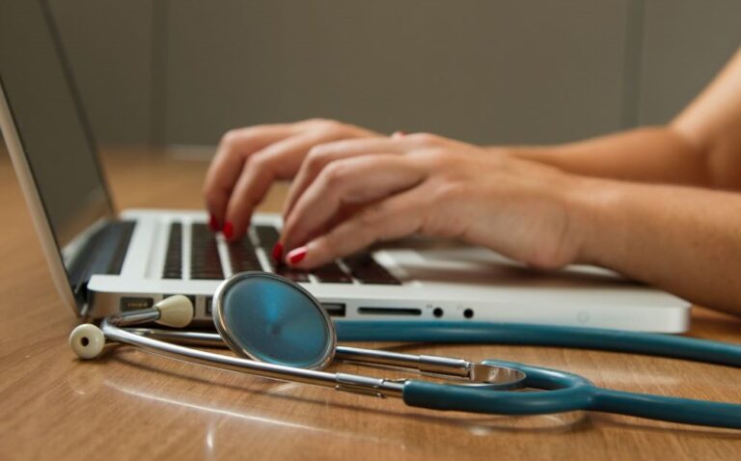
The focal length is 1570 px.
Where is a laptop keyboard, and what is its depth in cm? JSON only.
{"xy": [253, 261], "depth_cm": 68.4}
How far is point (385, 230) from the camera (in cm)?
66.5
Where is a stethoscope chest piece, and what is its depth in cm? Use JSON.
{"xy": [273, 321], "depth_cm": 51.3}
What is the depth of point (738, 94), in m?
0.942
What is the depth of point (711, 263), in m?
0.649
